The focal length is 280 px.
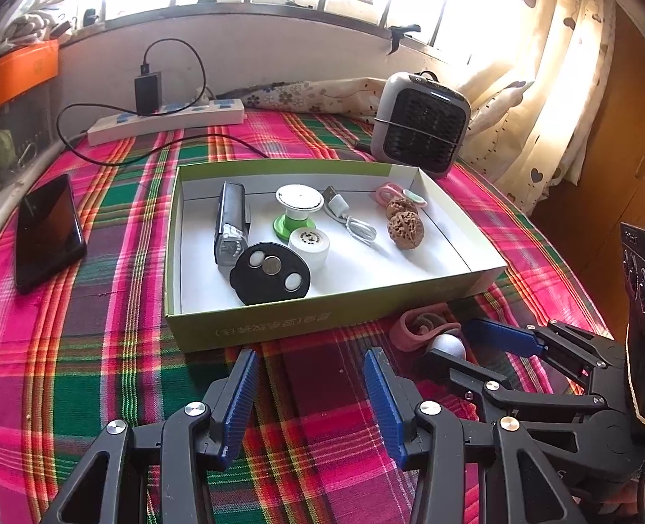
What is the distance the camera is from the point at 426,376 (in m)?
0.150

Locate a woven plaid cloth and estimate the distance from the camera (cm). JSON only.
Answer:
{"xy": [86, 384], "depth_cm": 10.0}

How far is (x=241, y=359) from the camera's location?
103mm

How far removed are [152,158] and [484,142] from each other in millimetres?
819

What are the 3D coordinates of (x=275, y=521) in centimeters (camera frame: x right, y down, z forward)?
(-2.0, 11.5, 8.2)

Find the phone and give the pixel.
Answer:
(48, 231)

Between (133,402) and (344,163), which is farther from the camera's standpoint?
(344,163)

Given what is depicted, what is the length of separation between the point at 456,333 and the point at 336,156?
265 mm

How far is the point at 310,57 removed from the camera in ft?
1.442

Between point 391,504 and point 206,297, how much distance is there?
157mm

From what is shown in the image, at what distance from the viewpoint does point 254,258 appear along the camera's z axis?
0.160 m

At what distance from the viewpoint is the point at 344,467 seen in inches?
4.22

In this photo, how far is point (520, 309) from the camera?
0.705 feet

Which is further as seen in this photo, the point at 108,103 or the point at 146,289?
the point at 108,103

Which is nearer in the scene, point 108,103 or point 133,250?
point 133,250

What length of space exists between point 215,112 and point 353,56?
31.9 centimetres

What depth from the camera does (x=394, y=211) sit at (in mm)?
238

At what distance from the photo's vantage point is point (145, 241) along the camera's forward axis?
18.1 centimetres

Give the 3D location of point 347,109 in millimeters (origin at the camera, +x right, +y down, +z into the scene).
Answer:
(49, -293, 475)
